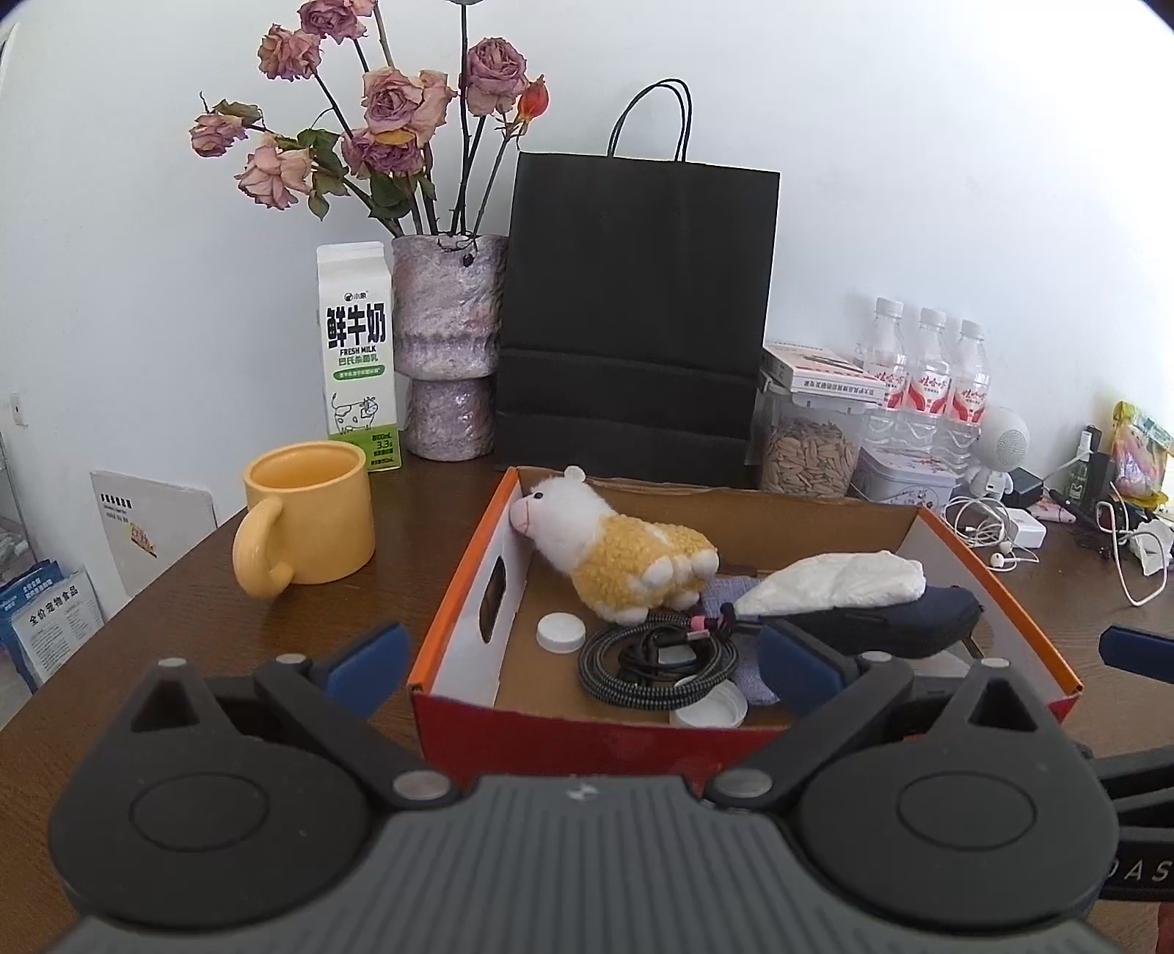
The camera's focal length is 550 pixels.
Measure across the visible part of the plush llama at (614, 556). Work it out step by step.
Physical span ~ 13.4 cm
Edges: (515, 502), (696, 600)
Apparent span = sqrt((696 - 515)**2 + (600 - 502)**2) = 206 px
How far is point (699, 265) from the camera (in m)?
0.466
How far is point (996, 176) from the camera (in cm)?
45.0
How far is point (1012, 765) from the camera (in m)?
0.050
